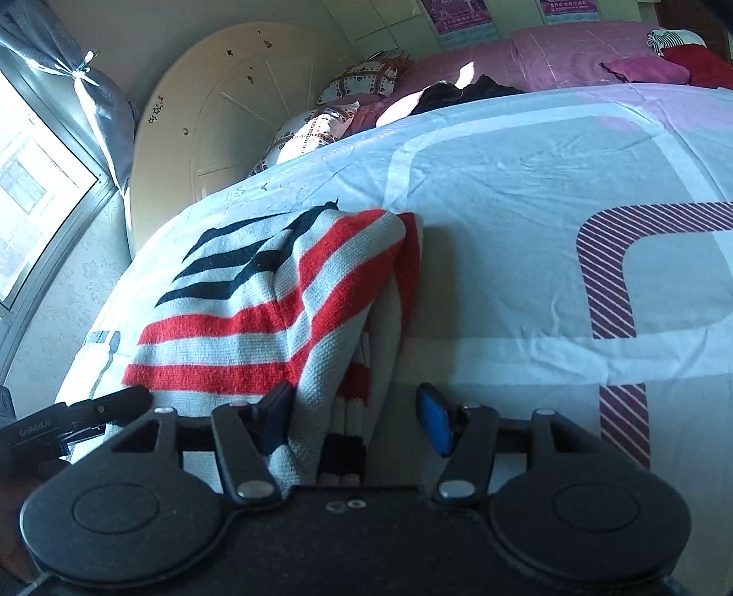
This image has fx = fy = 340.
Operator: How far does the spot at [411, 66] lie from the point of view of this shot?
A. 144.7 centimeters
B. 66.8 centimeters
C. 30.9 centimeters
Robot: A
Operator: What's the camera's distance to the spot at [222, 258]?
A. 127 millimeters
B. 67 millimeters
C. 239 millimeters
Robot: C
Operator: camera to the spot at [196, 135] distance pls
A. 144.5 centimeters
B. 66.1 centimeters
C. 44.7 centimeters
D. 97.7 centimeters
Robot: D
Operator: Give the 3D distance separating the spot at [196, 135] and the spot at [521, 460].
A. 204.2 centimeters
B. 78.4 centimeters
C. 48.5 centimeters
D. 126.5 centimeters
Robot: D
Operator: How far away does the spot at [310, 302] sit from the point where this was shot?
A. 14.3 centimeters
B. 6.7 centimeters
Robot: A
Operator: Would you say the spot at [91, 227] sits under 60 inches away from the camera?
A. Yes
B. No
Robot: A
